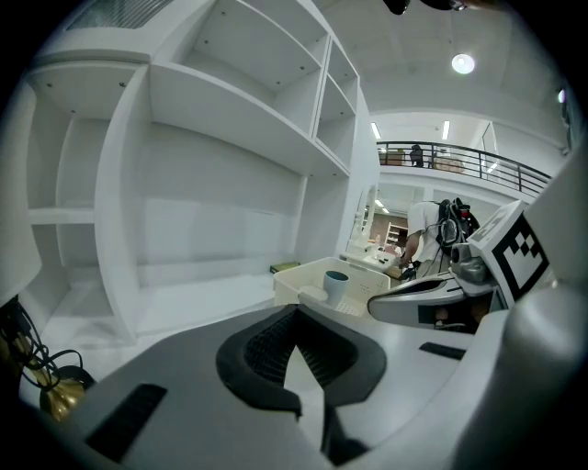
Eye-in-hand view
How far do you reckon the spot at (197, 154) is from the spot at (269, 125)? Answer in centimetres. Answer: 25.7 centimetres
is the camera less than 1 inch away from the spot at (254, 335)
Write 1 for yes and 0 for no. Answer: 0
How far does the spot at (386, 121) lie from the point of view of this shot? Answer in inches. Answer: 118.8 inches
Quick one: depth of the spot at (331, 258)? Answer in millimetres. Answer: 576 millimetres
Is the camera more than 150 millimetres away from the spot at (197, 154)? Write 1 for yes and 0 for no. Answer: 1
